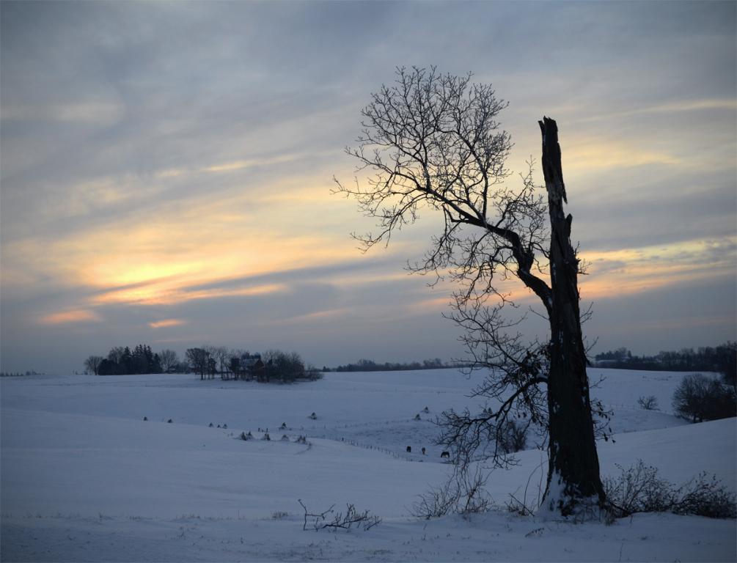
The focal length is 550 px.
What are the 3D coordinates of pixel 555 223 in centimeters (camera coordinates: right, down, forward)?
(327, -102, 966)

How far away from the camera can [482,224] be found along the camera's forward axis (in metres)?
10.5

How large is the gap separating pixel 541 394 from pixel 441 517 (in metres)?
3.05

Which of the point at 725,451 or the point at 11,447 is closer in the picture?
the point at 725,451

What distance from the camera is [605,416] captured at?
9797mm

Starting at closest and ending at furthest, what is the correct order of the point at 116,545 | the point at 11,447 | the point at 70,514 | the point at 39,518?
the point at 116,545
the point at 39,518
the point at 70,514
the point at 11,447

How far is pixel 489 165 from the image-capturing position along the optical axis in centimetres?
1057

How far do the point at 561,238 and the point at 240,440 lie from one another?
2670 centimetres

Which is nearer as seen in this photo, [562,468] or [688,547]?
[688,547]

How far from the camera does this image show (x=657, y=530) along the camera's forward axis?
8.25 m

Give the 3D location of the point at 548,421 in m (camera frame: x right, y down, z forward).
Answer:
(3.19, 2.47, 9.77)

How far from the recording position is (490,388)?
1007 centimetres

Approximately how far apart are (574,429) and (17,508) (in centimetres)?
1227

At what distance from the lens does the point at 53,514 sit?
10578 mm

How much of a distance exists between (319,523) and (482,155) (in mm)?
7252

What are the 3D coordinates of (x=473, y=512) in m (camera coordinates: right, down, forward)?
(1.82, 3.99, 9.57)

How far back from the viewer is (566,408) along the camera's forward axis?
30.8 ft

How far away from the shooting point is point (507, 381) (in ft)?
33.0

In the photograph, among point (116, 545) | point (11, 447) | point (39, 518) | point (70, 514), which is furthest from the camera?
point (11, 447)

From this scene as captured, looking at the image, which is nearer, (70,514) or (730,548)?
(730,548)

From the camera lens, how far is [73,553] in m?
6.29

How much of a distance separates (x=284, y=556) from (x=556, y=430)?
16.8 ft

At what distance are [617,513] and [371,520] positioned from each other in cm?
401
